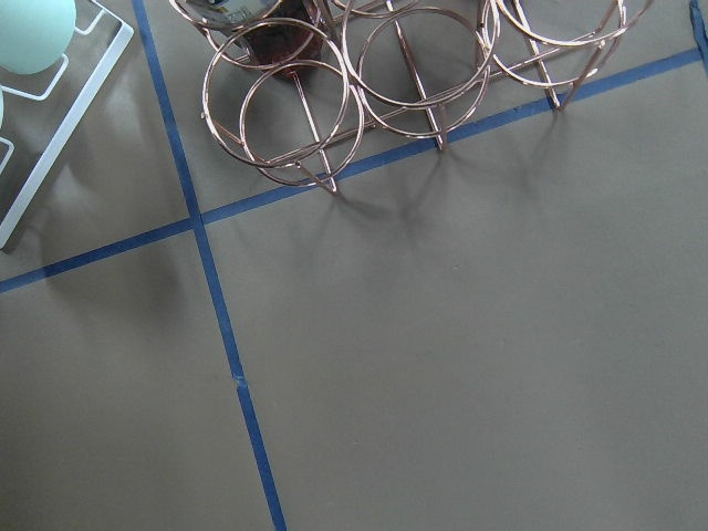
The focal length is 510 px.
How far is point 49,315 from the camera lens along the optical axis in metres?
0.445

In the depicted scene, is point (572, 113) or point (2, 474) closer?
point (572, 113)

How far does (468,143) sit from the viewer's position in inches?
15.31

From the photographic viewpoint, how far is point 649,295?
1.197 feet

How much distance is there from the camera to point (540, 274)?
0.378 m

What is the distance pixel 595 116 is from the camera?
0.374 metres

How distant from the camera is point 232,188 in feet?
1.376

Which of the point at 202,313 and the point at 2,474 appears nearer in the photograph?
the point at 202,313

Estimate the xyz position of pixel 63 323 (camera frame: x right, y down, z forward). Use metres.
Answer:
(-0.250, 0.047, 0.442)

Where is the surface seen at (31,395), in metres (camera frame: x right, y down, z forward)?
(-0.281, 0.111, 0.446)

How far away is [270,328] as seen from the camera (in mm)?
411

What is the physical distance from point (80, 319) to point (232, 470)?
0.602 feet

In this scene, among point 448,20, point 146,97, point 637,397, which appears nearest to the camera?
point 637,397

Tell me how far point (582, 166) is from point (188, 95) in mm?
316

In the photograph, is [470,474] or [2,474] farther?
[2,474]

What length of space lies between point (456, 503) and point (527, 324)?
14.4cm

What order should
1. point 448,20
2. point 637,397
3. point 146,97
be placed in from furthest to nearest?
1. point 146,97
2. point 448,20
3. point 637,397

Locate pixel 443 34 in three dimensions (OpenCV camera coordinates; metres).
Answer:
(0.068, -0.179, 0.395)

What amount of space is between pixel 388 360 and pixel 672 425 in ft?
0.669

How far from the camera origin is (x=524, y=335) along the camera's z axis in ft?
1.242

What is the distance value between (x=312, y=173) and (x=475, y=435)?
9.30 inches

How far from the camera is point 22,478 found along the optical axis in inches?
17.54

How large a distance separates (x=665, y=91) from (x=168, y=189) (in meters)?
0.387
